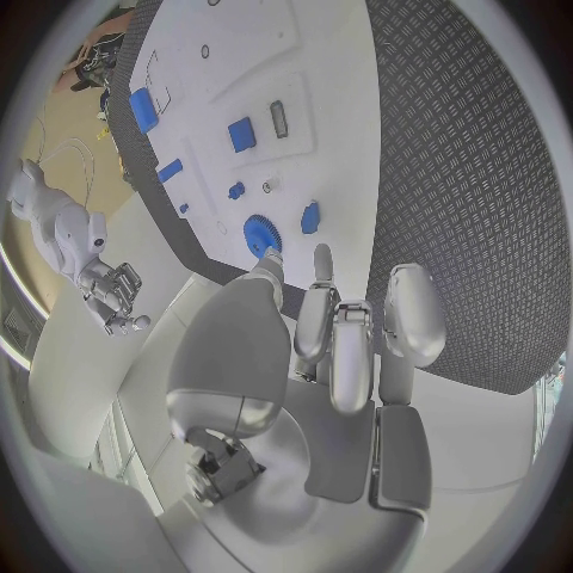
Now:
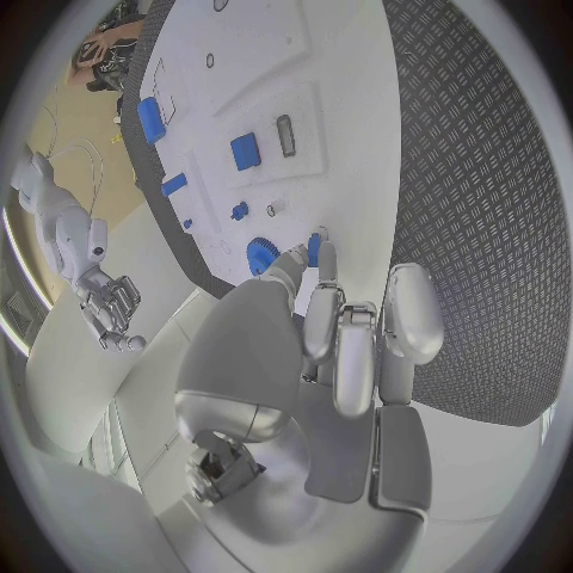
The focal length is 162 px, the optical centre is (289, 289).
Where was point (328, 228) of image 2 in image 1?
[319, 201]
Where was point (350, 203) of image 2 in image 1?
[337, 177]
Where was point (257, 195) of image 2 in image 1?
[253, 174]
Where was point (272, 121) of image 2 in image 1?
[266, 106]
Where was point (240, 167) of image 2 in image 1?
[237, 149]
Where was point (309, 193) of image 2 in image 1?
[301, 170]
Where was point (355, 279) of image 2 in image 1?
[345, 246]
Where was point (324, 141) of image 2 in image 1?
[313, 123]
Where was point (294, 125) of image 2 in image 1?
[286, 110]
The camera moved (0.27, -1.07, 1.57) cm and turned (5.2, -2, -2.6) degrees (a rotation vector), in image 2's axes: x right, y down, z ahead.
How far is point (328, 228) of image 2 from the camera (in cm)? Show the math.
Same point in image 1: (319, 201)
Lens distortion: too large to triangulate
Depth by eye: about 13.0 cm
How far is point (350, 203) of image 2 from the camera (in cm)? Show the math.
Same point in image 1: (337, 177)
Lens distortion: too large to triangulate
Depth by eye: about 10.7 cm
